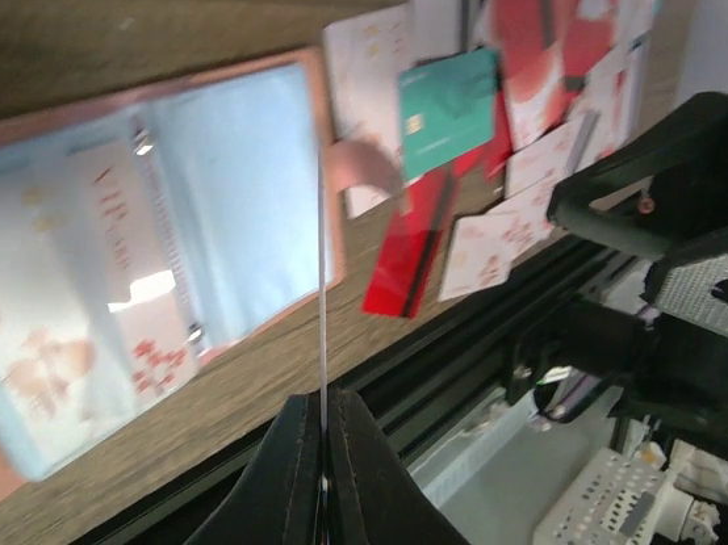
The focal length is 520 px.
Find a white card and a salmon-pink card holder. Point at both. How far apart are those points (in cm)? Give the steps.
White card: at (480, 256), depth ≈ 33.7 cm
Salmon-pink card holder: at (92, 246), depth ≈ 14.6 cm
Offset in the image plane ≈ 17.0 cm
Depth offset = 33.7 − 14.6 = 19.1 cm
Total distance = √(offset in the image plane² + depth offset²) = √(17.0² + 19.1²) = 25.6 cm
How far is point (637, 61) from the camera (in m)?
0.45
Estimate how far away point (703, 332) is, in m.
0.36
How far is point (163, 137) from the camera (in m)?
0.16
